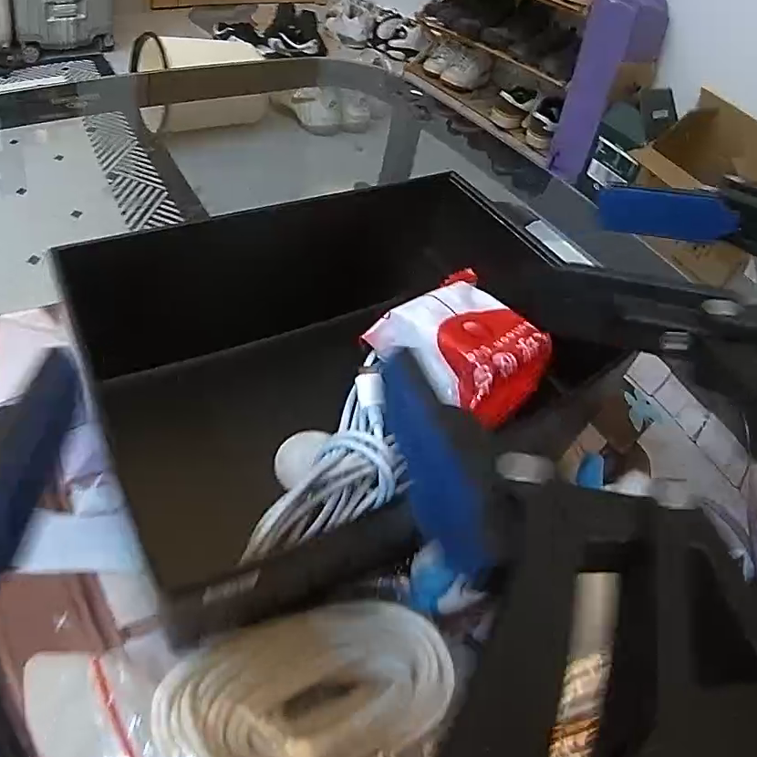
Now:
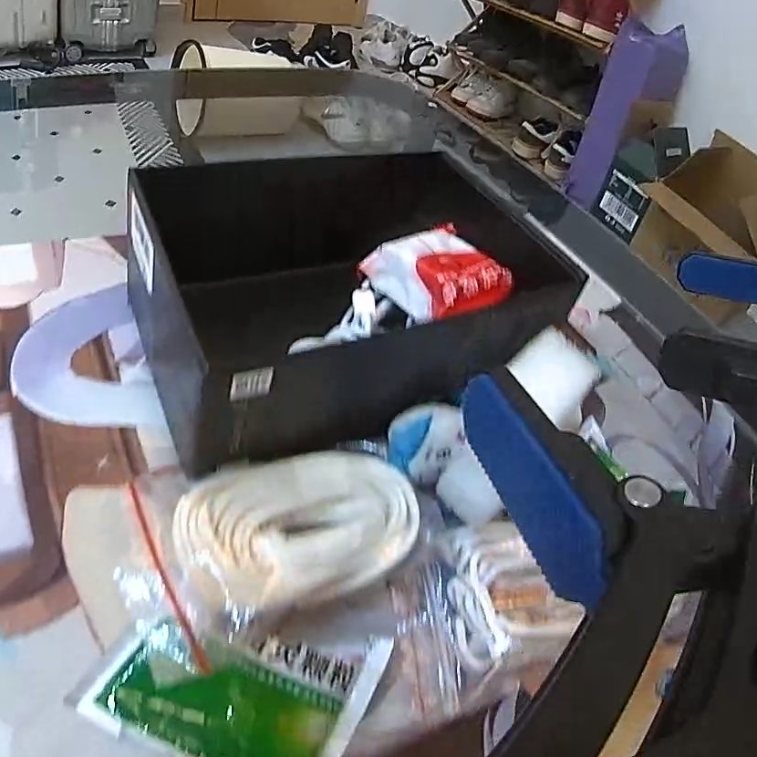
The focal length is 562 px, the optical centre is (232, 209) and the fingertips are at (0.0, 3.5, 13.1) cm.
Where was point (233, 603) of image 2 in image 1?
out of view
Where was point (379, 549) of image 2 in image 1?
[405, 719]
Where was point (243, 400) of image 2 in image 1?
[222, 599]
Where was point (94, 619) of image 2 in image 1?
out of view
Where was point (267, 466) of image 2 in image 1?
[262, 632]
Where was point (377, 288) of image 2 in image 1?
[386, 367]
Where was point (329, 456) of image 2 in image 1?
[337, 611]
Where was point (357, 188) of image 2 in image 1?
[349, 231]
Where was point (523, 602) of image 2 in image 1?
[575, 741]
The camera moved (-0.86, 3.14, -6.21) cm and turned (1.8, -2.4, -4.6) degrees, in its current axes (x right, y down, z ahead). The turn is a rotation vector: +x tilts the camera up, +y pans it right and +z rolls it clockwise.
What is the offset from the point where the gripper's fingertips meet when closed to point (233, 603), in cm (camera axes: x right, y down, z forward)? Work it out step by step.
Match in image 1: out of view, so can't triangulate
Depth by eye ~ 13.3 cm
Right of the camera ~ 0.0 cm
Down from the camera ~ 11.4 cm
From the fingertips = (right, down, depth) - fingertips = (0.0, 11.4, 13.3) - (0.0, 3.5, 13.1) = (0.0, 7.9, 0.2) cm
If I closed now, would that point be between the fingertips? no
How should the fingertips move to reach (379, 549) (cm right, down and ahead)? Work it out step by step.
Match in image 1: (405, 719)
Lens distortion: too large to triangulate
Depth by eye ~ 15.2 cm
Right of the camera ~ 4.8 cm
Down from the camera ~ 10.9 cm
From the fingertips = (right, down, depth) - fingertips = (4.8, 10.9, 15.2) - (0.0, 3.5, 13.1) = (4.8, 7.4, 2.1) cm
If I closed now, would that point be between the fingertips? no
